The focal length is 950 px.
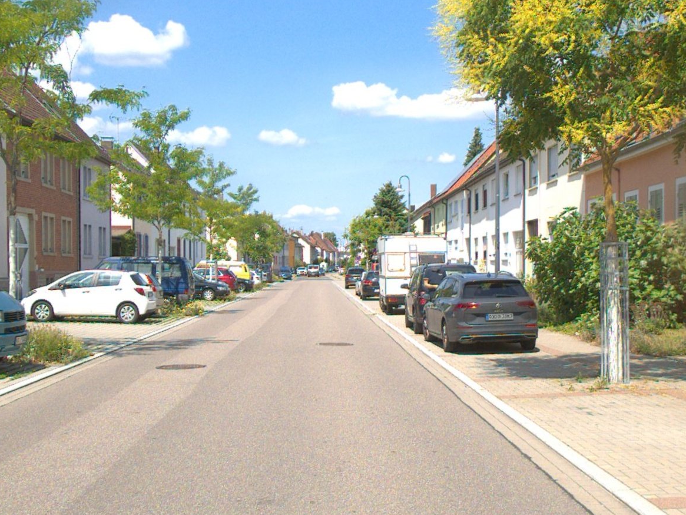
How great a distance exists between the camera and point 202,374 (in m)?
14.5

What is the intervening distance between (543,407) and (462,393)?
177cm

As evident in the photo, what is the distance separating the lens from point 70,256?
46704mm

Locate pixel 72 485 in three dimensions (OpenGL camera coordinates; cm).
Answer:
(-190, -153, -665)

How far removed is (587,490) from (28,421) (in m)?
5.90

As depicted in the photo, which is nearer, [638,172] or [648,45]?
[648,45]

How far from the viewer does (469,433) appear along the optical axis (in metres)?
9.32

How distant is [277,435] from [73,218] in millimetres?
40224

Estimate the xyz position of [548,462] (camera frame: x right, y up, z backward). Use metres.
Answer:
(1.72, -1.63, -7.99)

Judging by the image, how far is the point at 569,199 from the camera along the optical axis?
34978 mm

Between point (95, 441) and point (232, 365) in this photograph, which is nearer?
point (95, 441)

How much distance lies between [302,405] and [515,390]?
3166 mm

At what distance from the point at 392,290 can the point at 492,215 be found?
21.0 meters

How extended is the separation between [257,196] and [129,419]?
6046 centimetres

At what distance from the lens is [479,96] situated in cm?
1187

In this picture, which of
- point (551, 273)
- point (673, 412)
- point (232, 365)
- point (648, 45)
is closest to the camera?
point (673, 412)

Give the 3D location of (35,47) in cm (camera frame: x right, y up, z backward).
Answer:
(-547, 355, -1681)

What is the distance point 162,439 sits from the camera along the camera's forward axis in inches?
341

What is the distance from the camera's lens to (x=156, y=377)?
557 inches

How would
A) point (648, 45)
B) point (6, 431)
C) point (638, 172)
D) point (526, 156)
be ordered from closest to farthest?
1. point (6, 431)
2. point (648, 45)
3. point (526, 156)
4. point (638, 172)

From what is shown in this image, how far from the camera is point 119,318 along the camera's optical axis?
2745 cm

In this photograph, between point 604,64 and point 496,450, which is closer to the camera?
point 496,450

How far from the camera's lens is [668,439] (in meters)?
8.82
